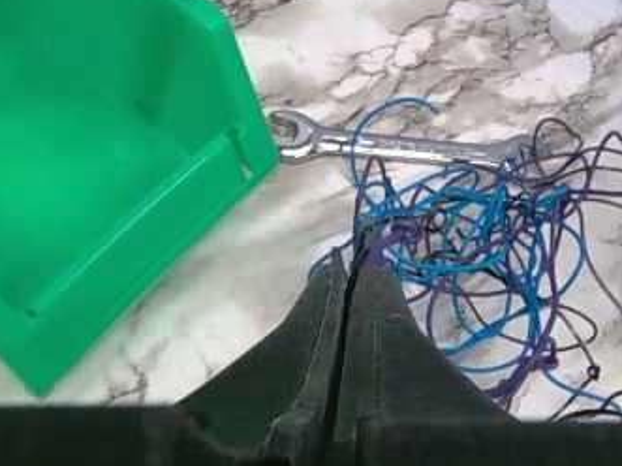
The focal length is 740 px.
(1) Distance of the spot at (523,109) relative to the spot at (222,145)? Use metres.
Solution: Roughly 0.187 meters
(2) Distance of the spot at (359,166) relative to the spot at (21,79)? Use metres.
Solution: Roughly 0.145 meters
(3) Distance of the spot at (504,183) relative to the spot at (190,376)? Use metres.
Solution: Roughly 0.175 meters
